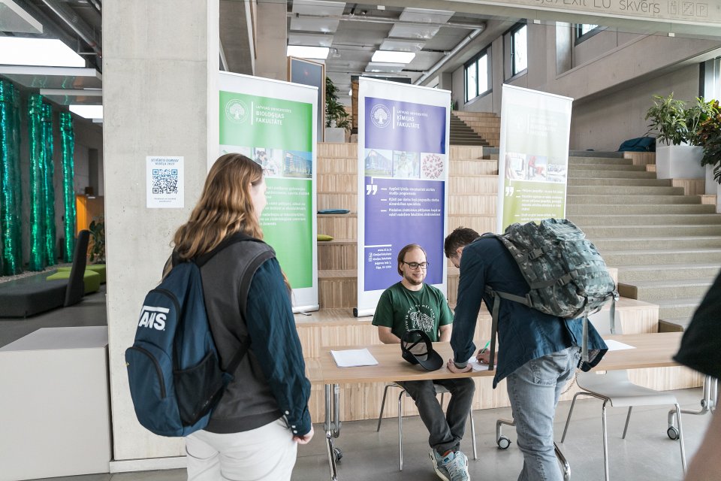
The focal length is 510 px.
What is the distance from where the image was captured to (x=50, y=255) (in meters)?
8.55

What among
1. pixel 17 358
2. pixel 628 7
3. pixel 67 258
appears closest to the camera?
pixel 17 358

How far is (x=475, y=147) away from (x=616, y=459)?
17.4ft

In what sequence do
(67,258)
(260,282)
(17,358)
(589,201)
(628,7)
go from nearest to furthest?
(260,282) < (17,358) < (628,7) < (589,201) < (67,258)

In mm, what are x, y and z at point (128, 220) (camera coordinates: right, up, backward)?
(-1278, 109, -2805)

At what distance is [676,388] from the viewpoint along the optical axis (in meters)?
4.24

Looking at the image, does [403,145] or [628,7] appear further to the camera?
[628,7]

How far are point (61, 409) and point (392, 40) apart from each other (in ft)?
40.9

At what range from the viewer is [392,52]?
14.4 metres

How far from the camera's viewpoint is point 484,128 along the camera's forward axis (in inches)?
510

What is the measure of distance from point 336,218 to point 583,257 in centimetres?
353

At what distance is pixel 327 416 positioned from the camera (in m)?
2.73

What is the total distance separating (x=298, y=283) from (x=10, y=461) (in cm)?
204

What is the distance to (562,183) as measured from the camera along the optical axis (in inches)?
181

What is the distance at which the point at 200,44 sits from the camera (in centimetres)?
282

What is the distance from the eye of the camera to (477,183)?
633 cm

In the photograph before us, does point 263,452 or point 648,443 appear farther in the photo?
point 648,443

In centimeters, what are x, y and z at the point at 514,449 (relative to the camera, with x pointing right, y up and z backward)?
(95, -130, -317)

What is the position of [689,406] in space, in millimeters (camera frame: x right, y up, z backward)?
(2492, -1253, -3859)

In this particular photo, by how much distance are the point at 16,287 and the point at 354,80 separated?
20.6 ft

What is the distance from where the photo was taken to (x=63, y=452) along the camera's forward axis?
275 centimetres

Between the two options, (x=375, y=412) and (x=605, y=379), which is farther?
(x=375, y=412)

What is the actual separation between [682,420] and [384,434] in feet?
7.00
